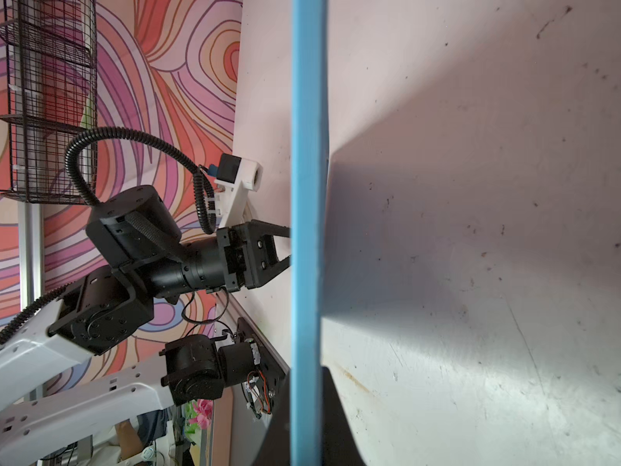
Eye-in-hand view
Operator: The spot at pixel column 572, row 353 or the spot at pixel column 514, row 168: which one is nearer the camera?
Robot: the spot at pixel column 572, row 353
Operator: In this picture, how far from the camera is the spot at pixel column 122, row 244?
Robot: 0.271 meters
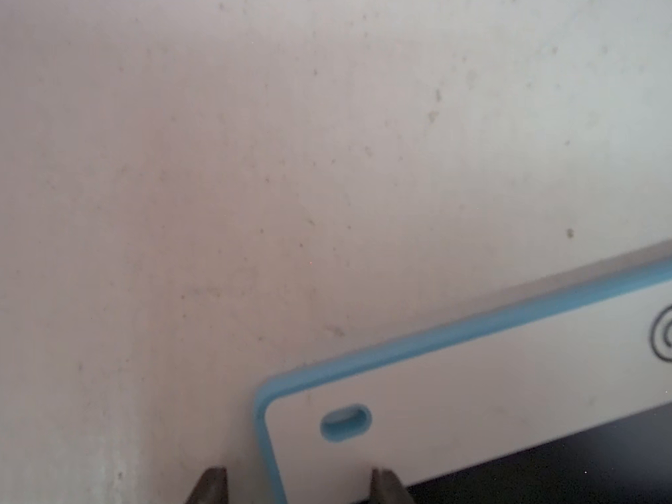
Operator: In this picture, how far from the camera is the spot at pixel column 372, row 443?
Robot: 0.095 meters
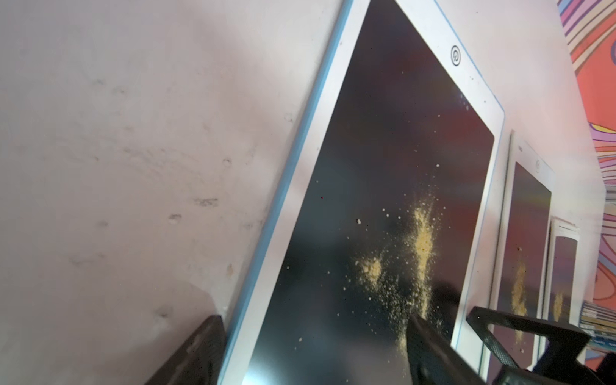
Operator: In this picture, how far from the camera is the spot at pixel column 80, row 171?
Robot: 0.073 meters
